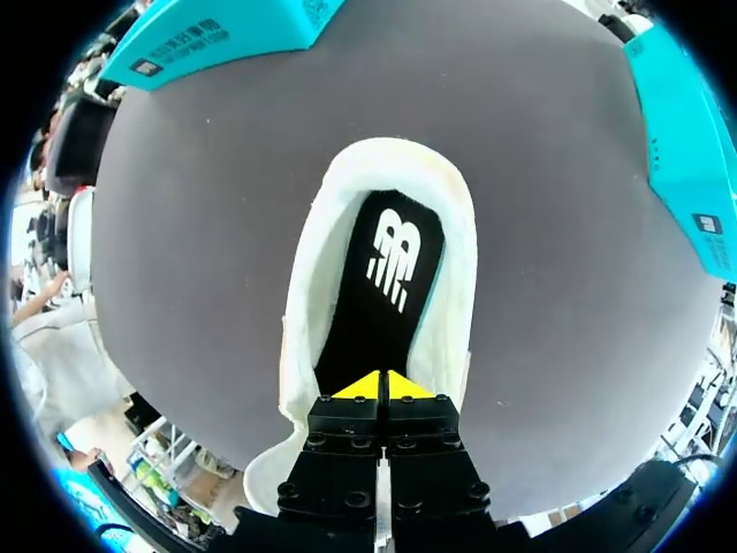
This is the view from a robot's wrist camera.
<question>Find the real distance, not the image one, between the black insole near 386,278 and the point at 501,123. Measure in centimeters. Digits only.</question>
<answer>16.3</answer>
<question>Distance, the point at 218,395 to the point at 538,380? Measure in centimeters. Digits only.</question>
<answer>38.6</answer>
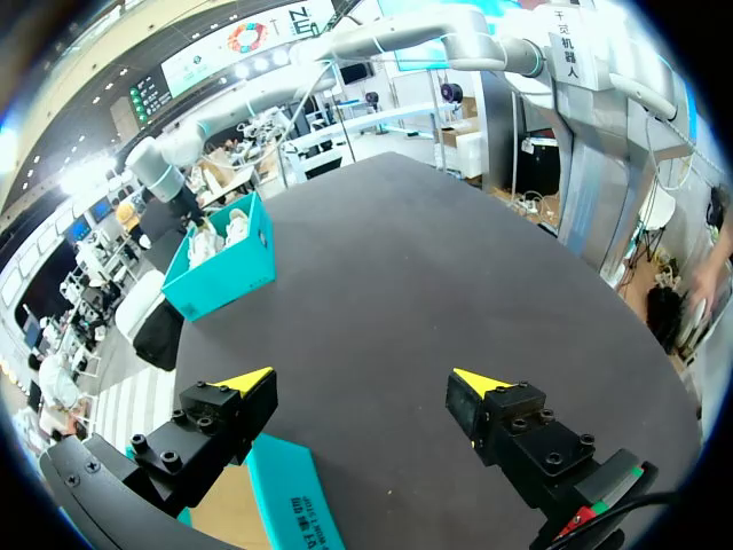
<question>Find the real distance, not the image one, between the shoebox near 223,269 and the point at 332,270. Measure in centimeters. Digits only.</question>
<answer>26.5</answer>
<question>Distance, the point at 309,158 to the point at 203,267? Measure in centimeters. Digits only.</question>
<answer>318.3</answer>
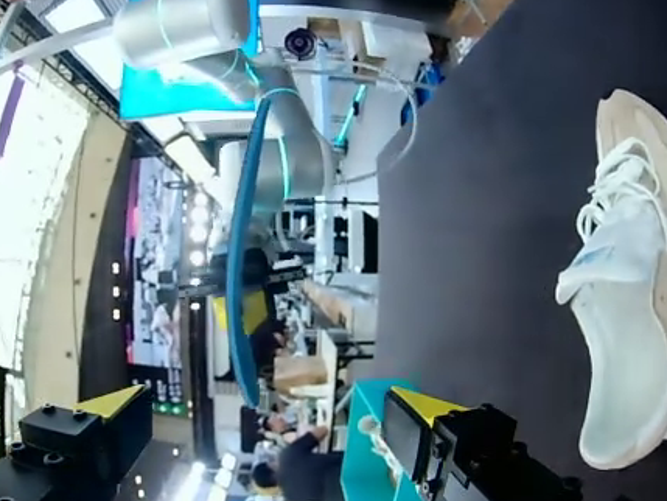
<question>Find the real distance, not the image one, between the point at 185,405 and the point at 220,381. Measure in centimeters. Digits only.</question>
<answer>92.7</answer>
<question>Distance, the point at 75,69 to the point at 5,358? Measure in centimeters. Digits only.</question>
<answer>467.6</answer>
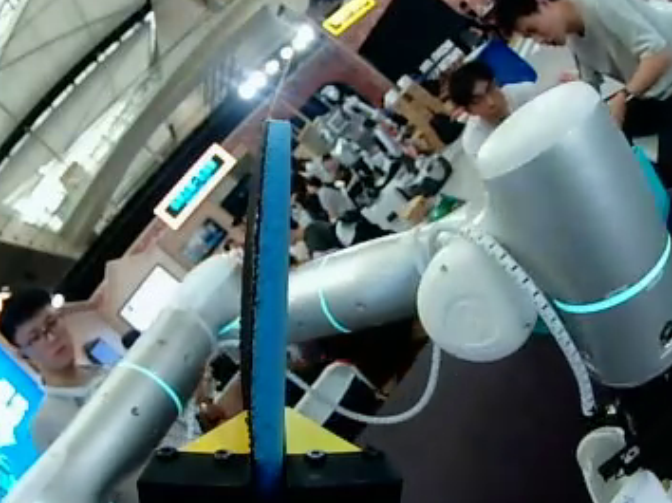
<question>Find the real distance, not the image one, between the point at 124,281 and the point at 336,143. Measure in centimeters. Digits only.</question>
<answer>480.8</answer>
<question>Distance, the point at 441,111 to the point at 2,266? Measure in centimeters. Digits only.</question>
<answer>724.9</answer>
